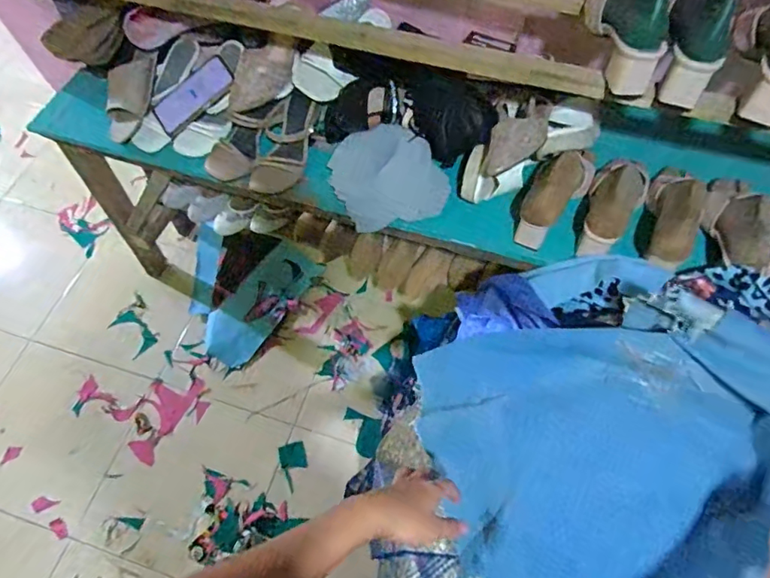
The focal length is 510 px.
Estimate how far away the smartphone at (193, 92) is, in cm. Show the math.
Edge pixels: (159, 124), (228, 68)
Physical size across the view ≈ 16.9 cm
Size in the image = √((228 - 159)² + (124 - 68)²) = 89 px
Distance from the camera = focal length × physical size / size in the image = 510 × 16.9 / 89 = 96.8 cm
